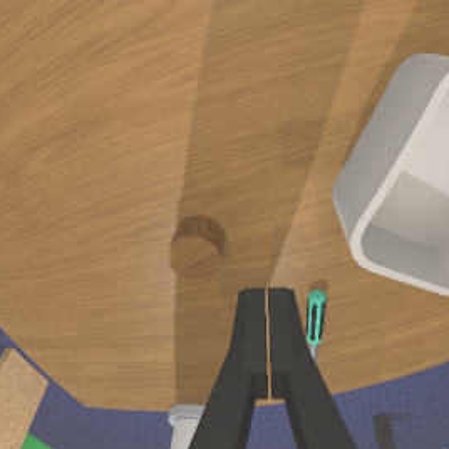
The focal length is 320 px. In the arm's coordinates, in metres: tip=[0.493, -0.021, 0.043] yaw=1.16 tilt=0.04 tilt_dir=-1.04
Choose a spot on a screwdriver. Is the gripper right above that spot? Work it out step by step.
Screwdriver: at (315, 320)
Spot straight below the gripper: (266, 177)
Gap right in the image ≈ 0.042 m
Gap up in the image ≈ -0.137 m
Image right, in the arm's axes = (cos(yaw), sin(yaw)) = (cos(1.16), sin(1.16)) = (0.399, 0.917)
Image up, in the arm's axes = (-sin(yaw), cos(yaw)) = (-0.917, 0.399)
Move = gap right * image right + gap up * image up = 0.042 * (0.399, 0.917) + (-0.137) * (-0.917, 0.399) = (0.142, -0.016) m
Goal = tip + move = (0.493, -0.021) + (0.142, -0.016) = (0.635, -0.037) m
Length of the move = sqrt(0.142^2 + (-0.016)^2) = 0.143 m
Lined up (within 0.02 m)? 0.143 >= 0.02, so no
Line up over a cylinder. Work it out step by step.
Cylinder: at (196, 248)
Spot straight below the gripper: (266, 177)
Gap right in the image ≈ -0.051 m
Gap up in the image ≈ -0.041 m
Image right, in the arm's axes = (cos(yaw), sin(yaw)) = (cos(1.16), sin(1.16)) = (0.399, 0.917)
Image up, in the arm's axes = (-sin(yaw), cos(yaw)) = (-0.917, 0.399)
Move = gap right * image right + gap up * image up = -0.051 * (0.399, 0.917) + (-0.041) * (-0.917, 0.399) = (0.017, -0.063) m
Goal = tip + move = (0.493, -0.021) + (0.017, -0.063) = (0.510, -0.084) m
Length of the move = sqrt(0.017^2 + (-0.063)^2) = 0.065 m
Lined up before moving (within 0.02 m)? 0.065 >= 0.02, so no
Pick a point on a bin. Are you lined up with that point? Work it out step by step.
Bin: at (446, 176)
Spot straight below the gripper: (266, 177)
Gap right in the image ≈ 0.142 m
Gap up in the image ≈ 0.001 m
Image right, in the arm's axes = (cos(yaw), sin(yaw)) = (cos(1.16), sin(1.16)) = (0.399, 0.917)
Image up, in the arm's axes = (-sin(yaw), cos(yaw)) = (-0.917, 0.399)
Move = gap right * image right + gap up * image up = 0.142 * (0.399, 0.917) + 0.001 * (-0.917, 0.399) = (0.056, 0.131) m
Goal = tip + move = (0.493, -0.021) + (0.056, 0.131) = (0.549, 0.110) m
Length of the move = sqrt(0.056^2 + 0.131^2) = 0.142 m
Lined up (within 0.02 m)? 0.142 >= 0.02, so no
